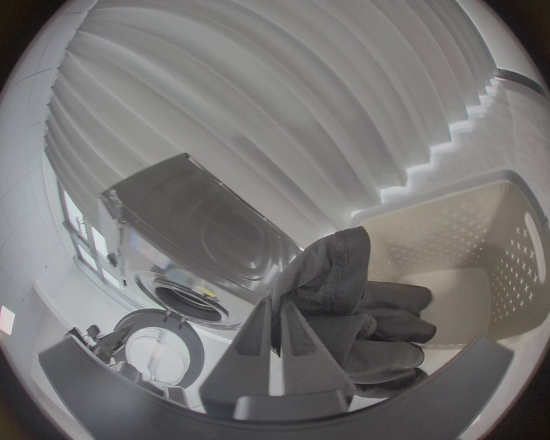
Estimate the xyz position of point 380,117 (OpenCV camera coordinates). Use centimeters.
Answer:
(41.2, -40.3, 43.7)

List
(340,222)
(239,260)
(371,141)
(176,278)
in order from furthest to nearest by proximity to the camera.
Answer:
(340,222) > (371,141) > (239,260) > (176,278)

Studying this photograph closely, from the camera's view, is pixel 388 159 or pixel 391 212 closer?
pixel 391 212

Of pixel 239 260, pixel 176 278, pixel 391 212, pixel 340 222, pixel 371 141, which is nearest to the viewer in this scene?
pixel 391 212

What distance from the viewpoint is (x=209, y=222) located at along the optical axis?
428mm

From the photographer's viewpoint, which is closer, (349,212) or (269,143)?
(269,143)

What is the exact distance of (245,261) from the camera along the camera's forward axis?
440mm

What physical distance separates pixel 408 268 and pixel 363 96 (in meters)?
0.611

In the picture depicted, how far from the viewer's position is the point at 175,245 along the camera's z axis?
306 millimetres

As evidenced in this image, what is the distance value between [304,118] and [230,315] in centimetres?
75.5

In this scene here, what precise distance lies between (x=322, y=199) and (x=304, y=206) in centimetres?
9.7

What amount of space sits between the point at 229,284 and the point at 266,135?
0.530 m

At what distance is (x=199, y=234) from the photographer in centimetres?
37.5

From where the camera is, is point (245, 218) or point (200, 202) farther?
point (245, 218)

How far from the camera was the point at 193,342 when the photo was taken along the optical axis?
20.58 inches

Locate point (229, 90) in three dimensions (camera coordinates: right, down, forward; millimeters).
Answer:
(-182, -505, 455)

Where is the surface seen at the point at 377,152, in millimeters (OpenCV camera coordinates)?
(431, -283, 520)

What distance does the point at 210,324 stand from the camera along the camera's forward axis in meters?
0.589

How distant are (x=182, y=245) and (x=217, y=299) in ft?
0.603

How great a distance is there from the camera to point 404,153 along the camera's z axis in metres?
0.512

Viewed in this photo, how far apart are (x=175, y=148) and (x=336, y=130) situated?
708 millimetres

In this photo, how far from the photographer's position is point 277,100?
0.458m

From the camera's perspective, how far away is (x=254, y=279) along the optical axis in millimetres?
421
